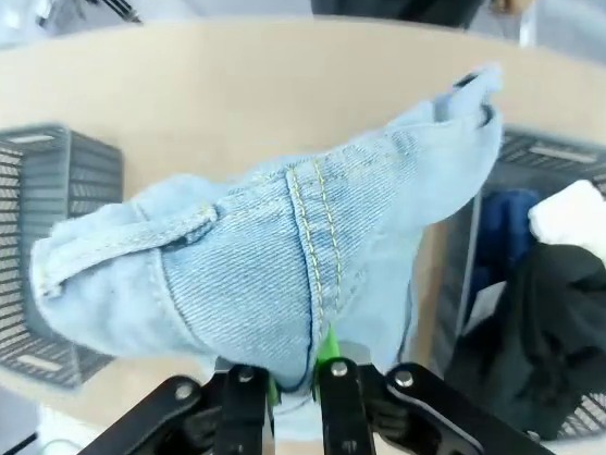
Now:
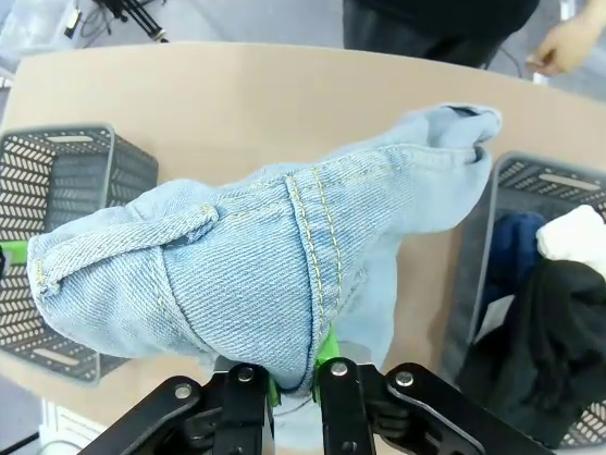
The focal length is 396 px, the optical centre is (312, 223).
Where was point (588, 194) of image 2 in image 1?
[583, 166]
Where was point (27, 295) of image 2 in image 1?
[9, 301]
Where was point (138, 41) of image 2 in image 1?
[109, 25]
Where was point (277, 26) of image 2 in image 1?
out of view
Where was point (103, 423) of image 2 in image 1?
[95, 425]
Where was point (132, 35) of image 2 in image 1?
[104, 17]
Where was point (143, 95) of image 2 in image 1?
[105, 84]
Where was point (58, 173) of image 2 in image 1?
[27, 173]
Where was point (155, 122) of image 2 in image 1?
[118, 112]
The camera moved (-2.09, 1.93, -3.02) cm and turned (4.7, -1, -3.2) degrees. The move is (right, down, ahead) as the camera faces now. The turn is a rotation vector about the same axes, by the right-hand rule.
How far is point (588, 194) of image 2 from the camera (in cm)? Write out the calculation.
Same point in image 1: (583, 166)
Lens distortion: too large to triangulate
Depth by eye ≈ 39.5 cm
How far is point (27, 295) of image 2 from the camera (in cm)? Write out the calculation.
Same point in image 1: (9, 301)
Lens distortion: too large to triangulate
Depth by eye ≈ 48.8 cm
